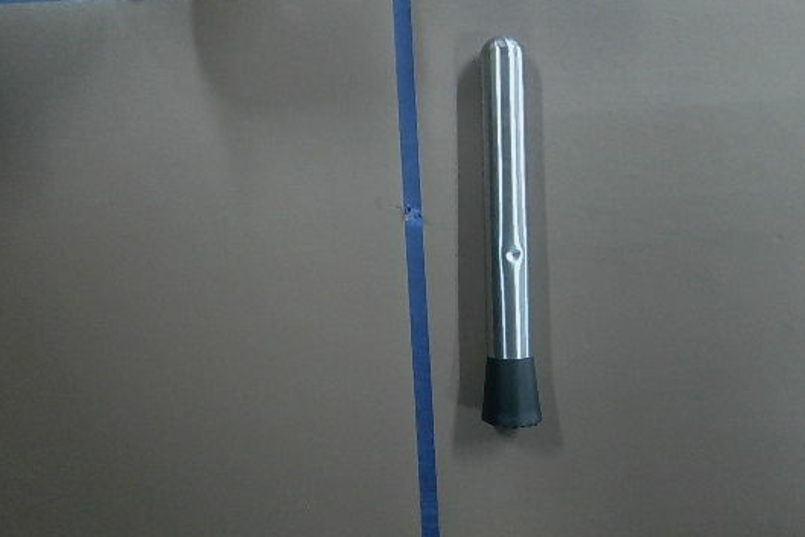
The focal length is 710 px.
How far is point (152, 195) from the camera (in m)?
0.39
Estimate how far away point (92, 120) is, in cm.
38.9
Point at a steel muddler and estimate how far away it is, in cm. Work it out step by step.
Location: (510, 242)
Opposite edges: (510, 38), (512, 429)
Size in pixels = √((512 - 510)² + (429 - 38)²) = 391 px
True size ≈ 20.6 cm
Depth = focal length · true size / size in pixels = 710 · 20.6 / 391 = 37.4 cm
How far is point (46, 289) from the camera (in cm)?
38.7
